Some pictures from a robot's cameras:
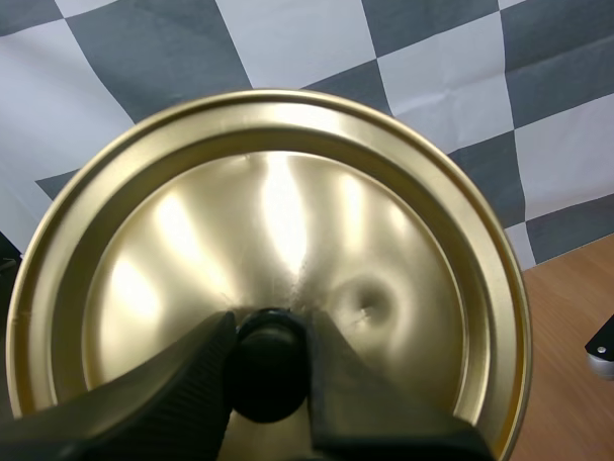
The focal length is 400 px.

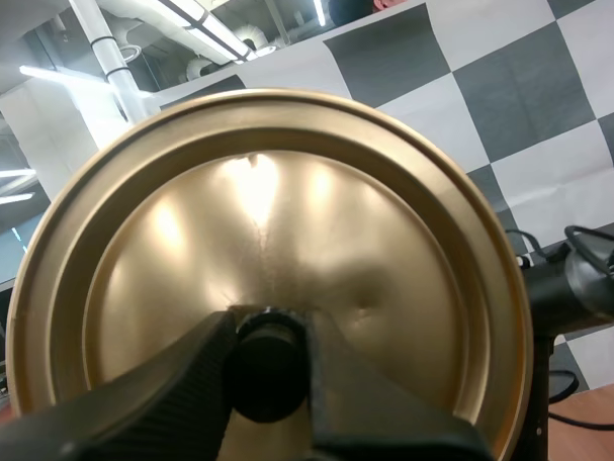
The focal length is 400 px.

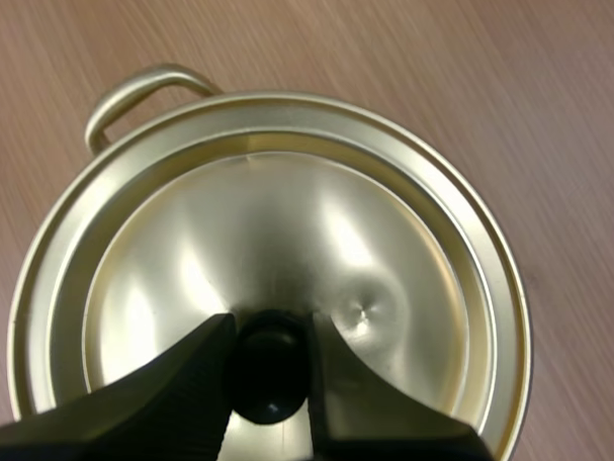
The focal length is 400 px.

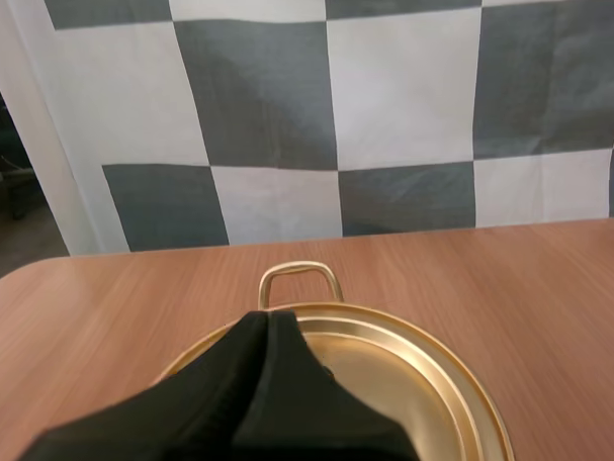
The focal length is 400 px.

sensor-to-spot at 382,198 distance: 453 mm
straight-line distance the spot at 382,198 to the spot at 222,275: 198 mm
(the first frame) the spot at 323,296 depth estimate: 148 mm
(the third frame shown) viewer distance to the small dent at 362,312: 147 mm
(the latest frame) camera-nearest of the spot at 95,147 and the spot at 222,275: The spot at 222,275
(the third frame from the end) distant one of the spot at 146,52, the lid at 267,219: The spot at 146,52
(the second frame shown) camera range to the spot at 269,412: 112 mm
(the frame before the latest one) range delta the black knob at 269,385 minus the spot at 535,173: -87 mm
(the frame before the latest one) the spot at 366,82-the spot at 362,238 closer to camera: The spot at 362,238
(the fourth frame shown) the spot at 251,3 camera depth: 394 mm
